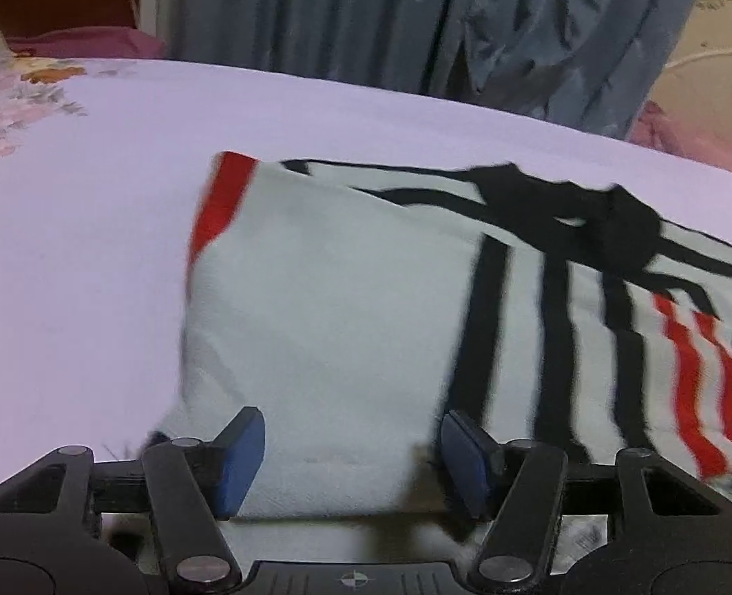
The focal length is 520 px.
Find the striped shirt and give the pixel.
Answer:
(424, 317)

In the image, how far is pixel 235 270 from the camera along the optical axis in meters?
0.222

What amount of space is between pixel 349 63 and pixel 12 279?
1338 mm

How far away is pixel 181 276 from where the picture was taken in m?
0.225

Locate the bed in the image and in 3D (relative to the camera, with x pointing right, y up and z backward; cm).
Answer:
(11, 248), at (-18.0, 2.5, -21.6)

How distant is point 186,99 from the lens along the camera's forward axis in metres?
0.365

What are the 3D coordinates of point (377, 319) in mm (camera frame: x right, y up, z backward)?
(5, -9, -213)

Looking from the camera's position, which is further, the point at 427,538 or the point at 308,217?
the point at 308,217

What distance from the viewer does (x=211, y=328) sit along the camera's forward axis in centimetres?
19.4

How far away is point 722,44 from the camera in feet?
4.210

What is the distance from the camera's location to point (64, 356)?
181mm

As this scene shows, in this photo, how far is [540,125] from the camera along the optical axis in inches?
18.14

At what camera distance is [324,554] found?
0.490 feet

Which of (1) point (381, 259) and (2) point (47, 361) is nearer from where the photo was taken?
(2) point (47, 361)

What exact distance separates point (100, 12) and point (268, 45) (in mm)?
530

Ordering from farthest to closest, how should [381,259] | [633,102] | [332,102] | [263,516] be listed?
[633,102], [332,102], [381,259], [263,516]

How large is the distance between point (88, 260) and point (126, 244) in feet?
0.070

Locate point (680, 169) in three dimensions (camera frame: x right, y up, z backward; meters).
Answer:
(0.336, 0.136, -0.463)

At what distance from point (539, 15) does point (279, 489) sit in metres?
1.440
